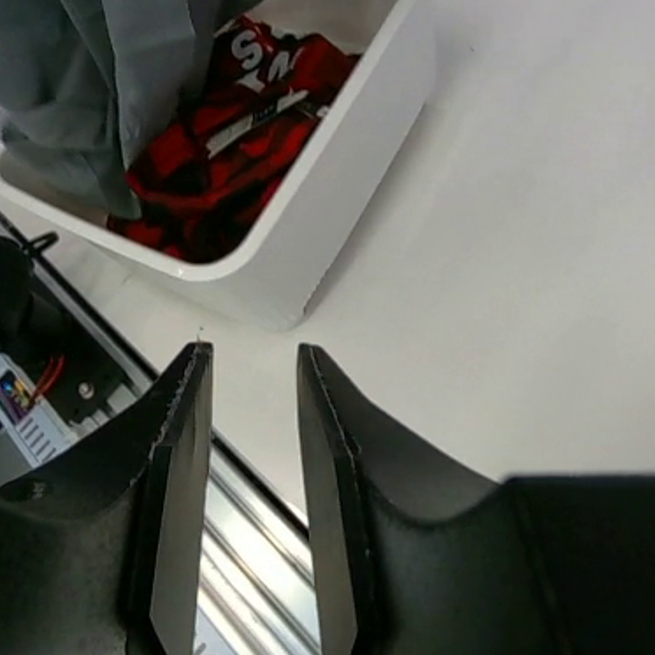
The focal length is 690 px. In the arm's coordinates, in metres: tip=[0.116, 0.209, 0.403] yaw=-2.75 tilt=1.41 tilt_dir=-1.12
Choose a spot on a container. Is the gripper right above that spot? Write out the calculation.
Container: pixel (262, 285)
Spot straight below the gripper: (464, 572)
Gap right in the picture: about -0.096 m
Gap up in the picture: about 0.177 m
Picture right, in the arm's axes = (cos(yaw), sin(yaw)) = (cos(-2.75), sin(-2.75)) = (-0.924, -0.382)
Picture up, in the arm's axes = (-sin(yaw), cos(yaw)) = (0.382, -0.924)
Move = gap right * picture right + gap up * picture up = -0.096 * (-0.924, -0.382) + 0.177 * (0.382, -0.924) = (0.156, -0.127) m
Target = tip + move = (0.116, 0.209) + (0.156, -0.127) = (0.272, 0.082) m
Length of the move = sqrt(0.156^2 + (-0.127)^2) = 0.201 m
Lined up (within 0.02 m)? 0.201 >= 0.02, so no
